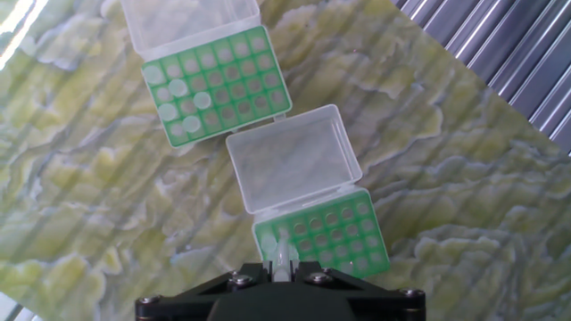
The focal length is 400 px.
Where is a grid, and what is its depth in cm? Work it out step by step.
Pixel: (217, 85)
Opposite edges: (157, 106), (279, 67)
Span in pixels = √((279 − 157)² + (106 − 67)²) = 128 px
Physical span ≈ 11.9 cm
Distance = focal length × physical span ÷ span in pixels = 400 × 11.9 ÷ 128 = 37.2 cm
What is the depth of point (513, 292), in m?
0.58
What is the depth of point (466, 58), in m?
0.54
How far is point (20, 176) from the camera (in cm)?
50.4
